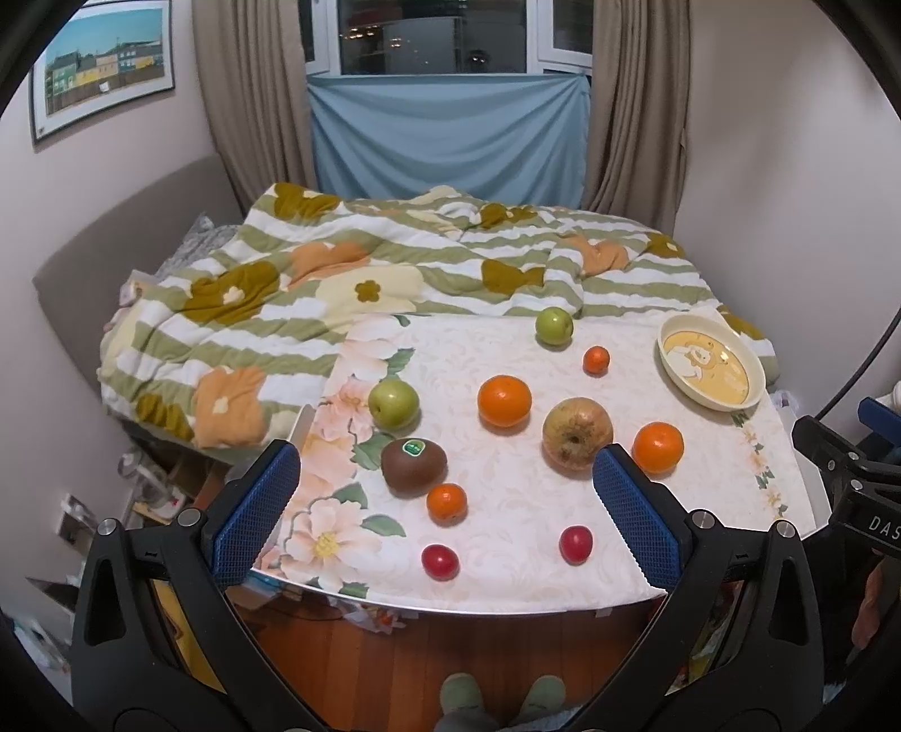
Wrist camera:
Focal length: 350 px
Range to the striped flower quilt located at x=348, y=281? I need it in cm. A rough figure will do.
about 87cm
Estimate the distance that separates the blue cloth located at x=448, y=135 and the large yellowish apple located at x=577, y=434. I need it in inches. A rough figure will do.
about 60in
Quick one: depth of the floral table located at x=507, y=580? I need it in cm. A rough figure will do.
about 25cm
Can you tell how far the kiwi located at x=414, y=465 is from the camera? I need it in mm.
about 305mm
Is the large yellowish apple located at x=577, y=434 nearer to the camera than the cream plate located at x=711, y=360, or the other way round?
the large yellowish apple
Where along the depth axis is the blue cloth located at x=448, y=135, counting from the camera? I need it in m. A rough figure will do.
about 1.39m
